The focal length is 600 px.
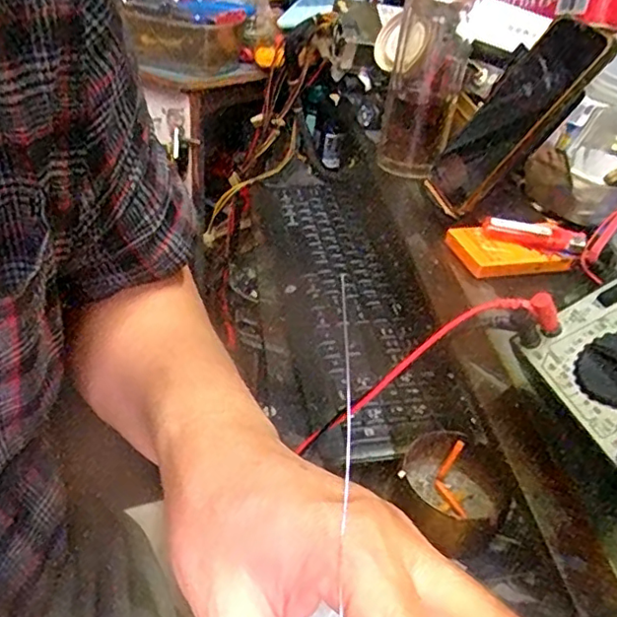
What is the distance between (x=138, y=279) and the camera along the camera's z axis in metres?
0.357

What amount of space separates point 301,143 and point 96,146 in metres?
0.632

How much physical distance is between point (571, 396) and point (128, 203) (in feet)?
0.835

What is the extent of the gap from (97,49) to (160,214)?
10.1 cm

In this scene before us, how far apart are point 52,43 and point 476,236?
14.56 inches

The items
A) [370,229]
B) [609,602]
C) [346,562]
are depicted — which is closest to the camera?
[346,562]

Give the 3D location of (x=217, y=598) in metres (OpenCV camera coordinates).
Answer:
(-0.030, 0.097, 0.195)

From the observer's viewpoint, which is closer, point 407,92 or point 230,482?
point 230,482

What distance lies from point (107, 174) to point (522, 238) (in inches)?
13.48

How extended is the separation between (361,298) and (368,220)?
14.8 centimetres

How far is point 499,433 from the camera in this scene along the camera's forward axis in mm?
422

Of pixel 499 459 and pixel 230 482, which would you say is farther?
pixel 499 459

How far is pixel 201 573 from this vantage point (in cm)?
20.0

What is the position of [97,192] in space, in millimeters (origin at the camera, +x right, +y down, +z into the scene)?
(-102, -56, 290)

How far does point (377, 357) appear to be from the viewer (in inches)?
21.97

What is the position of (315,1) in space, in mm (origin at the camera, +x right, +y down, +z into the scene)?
(10, -479, 978)

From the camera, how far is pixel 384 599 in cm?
17.9

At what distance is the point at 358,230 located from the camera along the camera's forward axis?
733 millimetres

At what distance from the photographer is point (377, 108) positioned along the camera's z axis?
0.693 metres

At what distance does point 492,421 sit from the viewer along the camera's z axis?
424 millimetres

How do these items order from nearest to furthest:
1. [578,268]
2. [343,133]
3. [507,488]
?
[507,488] < [578,268] < [343,133]

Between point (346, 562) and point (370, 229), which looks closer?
point (346, 562)

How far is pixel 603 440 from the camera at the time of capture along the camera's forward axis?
0.305m
